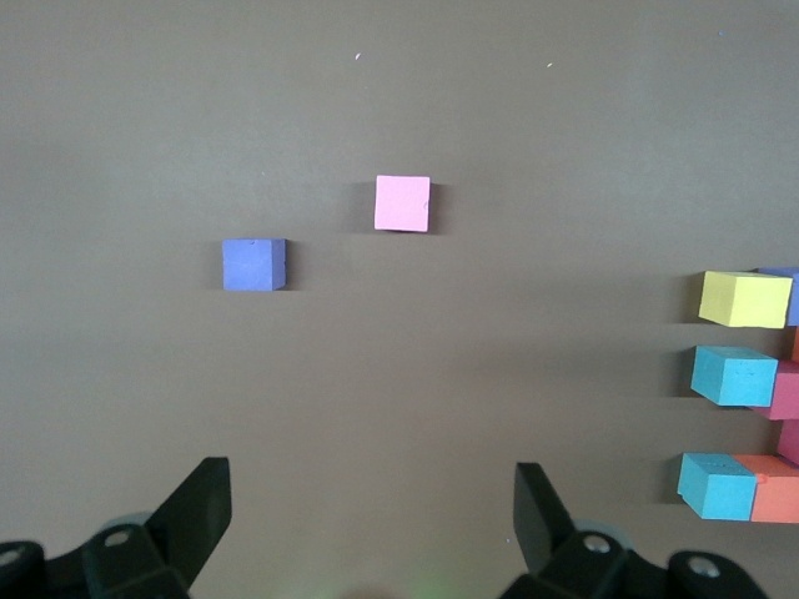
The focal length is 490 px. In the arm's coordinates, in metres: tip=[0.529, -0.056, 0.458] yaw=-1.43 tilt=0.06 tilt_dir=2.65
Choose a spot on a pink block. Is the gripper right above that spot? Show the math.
Pink block: at (403, 196)
Spot straight below the gripper: (408, 304)
Gap right in the picture ≈ 0.000 m
Gap up in the picture ≈ 0.130 m
Picture right, in the arm's axes = (cos(yaw), sin(yaw)) = (cos(-1.43), sin(-1.43)) = (0.140, -0.990)
Picture up, in the arm's axes = (-sin(yaw), cos(yaw)) = (0.990, 0.140)
Move = gap right × picture right + gap up × picture up = 0.000 × (0.140, -0.990) + 0.130 × (0.990, 0.140) = (0.129, 0.018) m
Goal = tip + move = (0.529, -0.056) + (0.129, 0.018) = (0.658, -0.038) m
Distance to move = √(0.129² + 0.018²) = 0.130 m
Lined up (within 0.02 m)? 0.130 ≥ 0.02, so no
